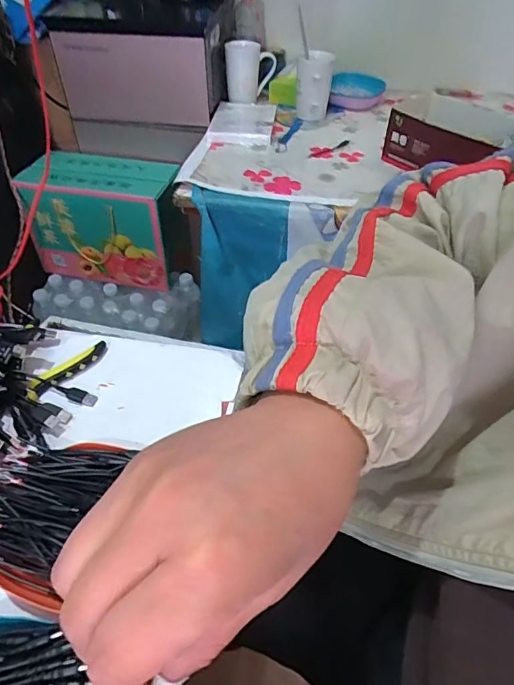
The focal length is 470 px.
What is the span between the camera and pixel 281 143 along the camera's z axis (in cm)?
91.4

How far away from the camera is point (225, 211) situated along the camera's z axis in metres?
0.787

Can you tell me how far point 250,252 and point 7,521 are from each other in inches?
23.28

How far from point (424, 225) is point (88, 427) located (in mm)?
388

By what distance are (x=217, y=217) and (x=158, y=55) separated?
331 millimetres

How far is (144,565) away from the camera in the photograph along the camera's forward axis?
0.479 feet

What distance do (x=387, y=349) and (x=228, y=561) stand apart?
0.353 feet

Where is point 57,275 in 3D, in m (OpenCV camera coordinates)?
(-0.470, -0.158, 1.104)

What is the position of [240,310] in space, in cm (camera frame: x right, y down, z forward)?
(-3.2, -6.3, 92.8)

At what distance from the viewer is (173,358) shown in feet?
1.764

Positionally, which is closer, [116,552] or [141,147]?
[116,552]

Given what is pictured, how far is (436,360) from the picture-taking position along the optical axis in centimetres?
20.9

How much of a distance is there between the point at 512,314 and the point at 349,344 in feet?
0.290

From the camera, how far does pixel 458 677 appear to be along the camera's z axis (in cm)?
22.8

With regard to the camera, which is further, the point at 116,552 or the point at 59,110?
the point at 59,110

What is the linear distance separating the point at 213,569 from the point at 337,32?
1.072 metres

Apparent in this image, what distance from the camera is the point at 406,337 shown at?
0.672 feet

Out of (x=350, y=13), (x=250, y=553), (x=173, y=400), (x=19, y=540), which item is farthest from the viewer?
(x=350, y=13)

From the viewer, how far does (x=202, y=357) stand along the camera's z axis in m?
0.540

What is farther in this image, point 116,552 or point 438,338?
point 438,338

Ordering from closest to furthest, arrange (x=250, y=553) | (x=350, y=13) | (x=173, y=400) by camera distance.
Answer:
(x=250, y=553) < (x=173, y=400) < (x=350, y=13)

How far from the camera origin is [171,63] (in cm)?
86.5

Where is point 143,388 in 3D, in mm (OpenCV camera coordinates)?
(-126, 52, 522)
